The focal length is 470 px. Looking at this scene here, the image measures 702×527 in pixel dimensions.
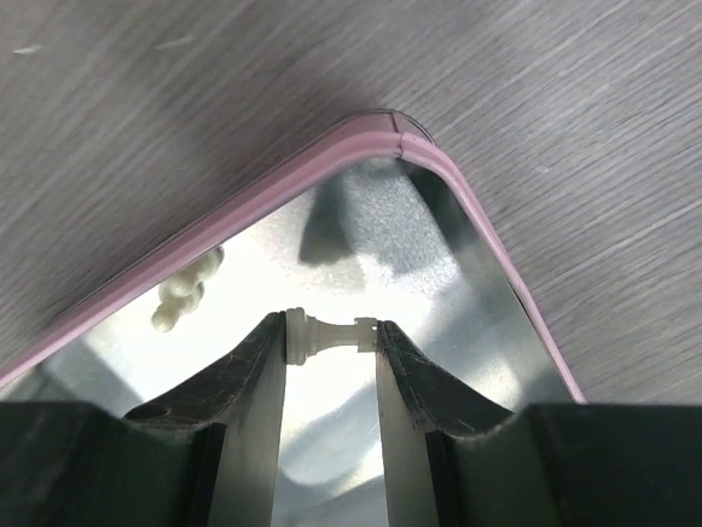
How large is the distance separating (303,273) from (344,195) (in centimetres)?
3.3

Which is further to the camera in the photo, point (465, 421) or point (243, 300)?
point (243, 300)

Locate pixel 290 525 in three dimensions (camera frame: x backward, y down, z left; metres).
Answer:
(-0.224, 0.126, 0.029)

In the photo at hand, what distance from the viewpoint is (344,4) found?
0.452ft

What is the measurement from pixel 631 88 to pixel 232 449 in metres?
0.150

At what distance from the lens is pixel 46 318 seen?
0.608 ft

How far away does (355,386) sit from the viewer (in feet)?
0.619

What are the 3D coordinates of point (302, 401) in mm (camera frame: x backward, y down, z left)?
(-193, 57, 20)

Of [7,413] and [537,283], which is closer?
[7,413]

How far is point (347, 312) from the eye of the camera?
0.175m

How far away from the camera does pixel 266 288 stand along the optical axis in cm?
17.2

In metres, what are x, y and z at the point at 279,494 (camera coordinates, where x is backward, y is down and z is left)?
(-0.216, 0.108, 0.033)

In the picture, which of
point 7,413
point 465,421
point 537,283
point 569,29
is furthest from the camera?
point 537,283

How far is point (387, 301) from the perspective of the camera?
172 mm

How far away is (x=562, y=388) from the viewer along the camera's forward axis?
183 mm

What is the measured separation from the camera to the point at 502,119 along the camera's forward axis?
149 mm

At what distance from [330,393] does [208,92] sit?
12.0 centimetres

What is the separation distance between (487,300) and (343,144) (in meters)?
0.090

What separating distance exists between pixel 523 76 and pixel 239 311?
0.124 metres

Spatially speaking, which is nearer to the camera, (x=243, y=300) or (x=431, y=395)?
(x=431, y=395)

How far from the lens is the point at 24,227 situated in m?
0.170

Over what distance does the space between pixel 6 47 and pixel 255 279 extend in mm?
107

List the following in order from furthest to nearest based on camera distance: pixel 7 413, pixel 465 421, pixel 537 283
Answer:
pixel 537 283, pixel 465 421, pixel 7 413
